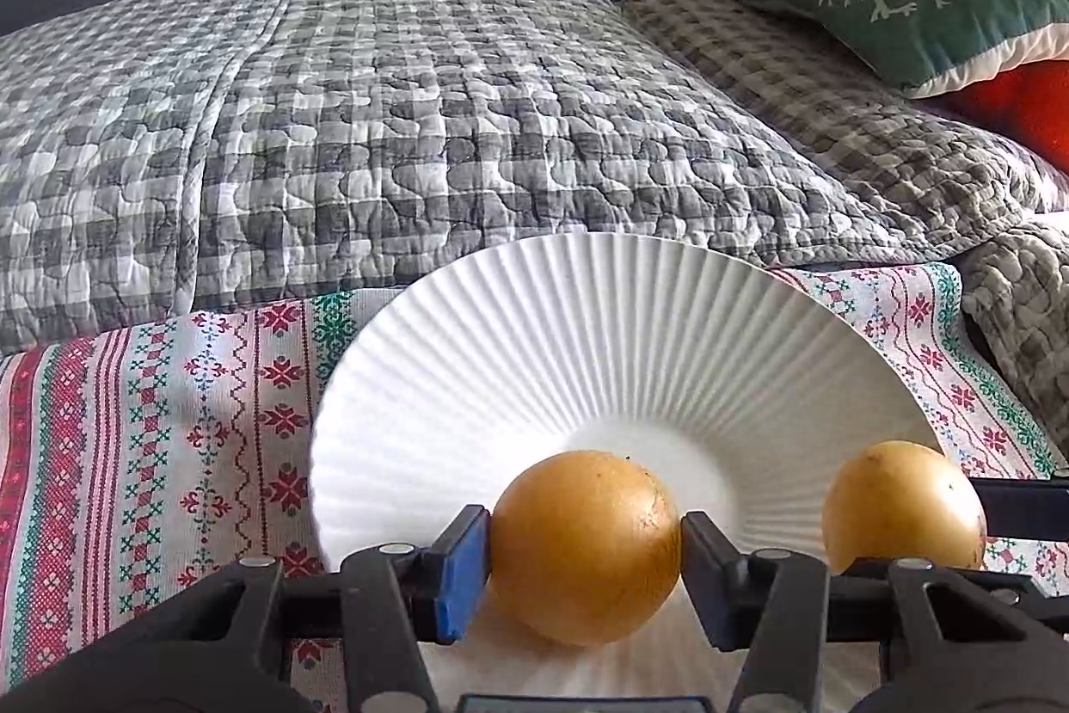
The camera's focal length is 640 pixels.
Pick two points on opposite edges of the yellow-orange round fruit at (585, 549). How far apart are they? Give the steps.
Actual span ≈ 4.9 cm
Edge pixels: (585, 450), (585, 647)
Apparent span = 647 − 450 = 197 px
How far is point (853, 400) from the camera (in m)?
0.234
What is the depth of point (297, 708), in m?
0.055
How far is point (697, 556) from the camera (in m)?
0.131
